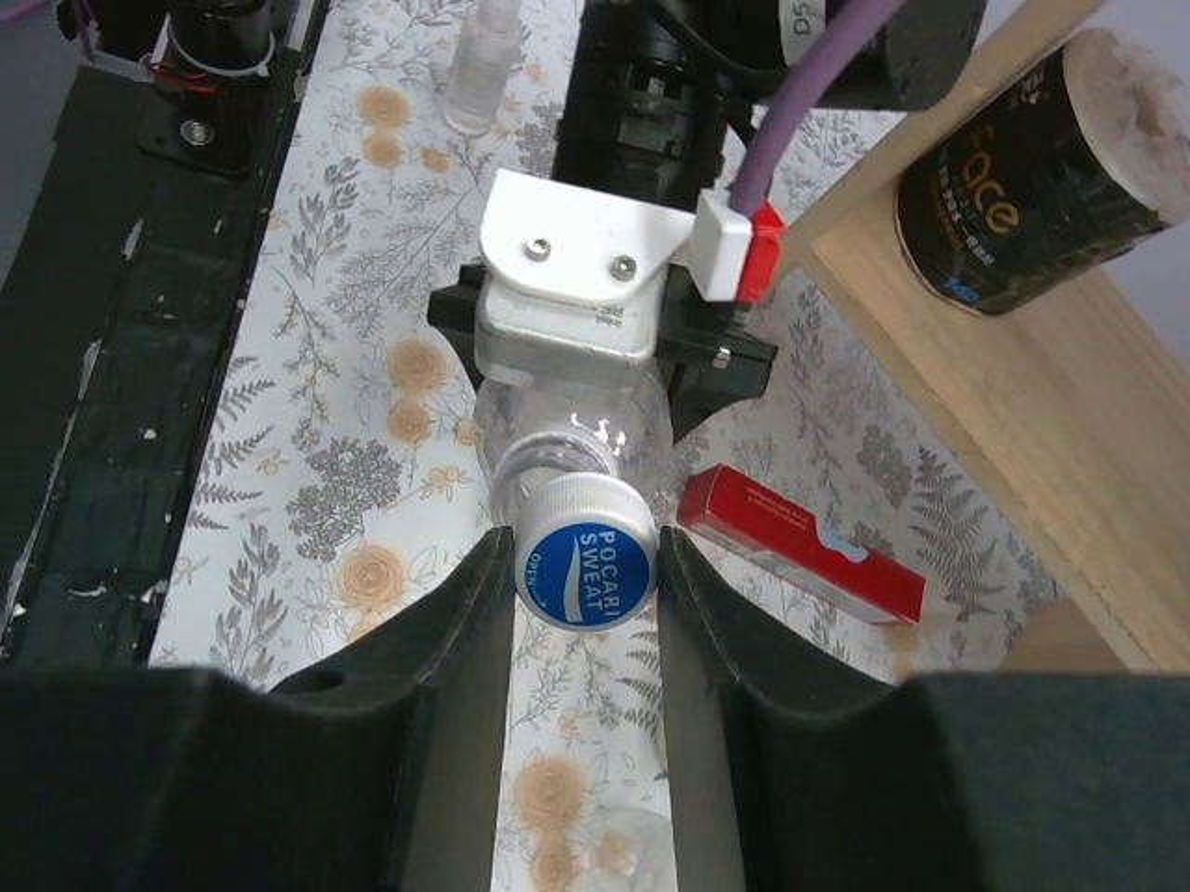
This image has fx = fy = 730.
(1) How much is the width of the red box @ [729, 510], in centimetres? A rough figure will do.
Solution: 5 cm
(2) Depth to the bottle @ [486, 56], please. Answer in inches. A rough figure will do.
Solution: 20 in
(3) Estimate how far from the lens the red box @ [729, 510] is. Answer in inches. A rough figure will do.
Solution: 20 in
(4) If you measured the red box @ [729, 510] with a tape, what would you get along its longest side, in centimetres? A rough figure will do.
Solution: 20 cm
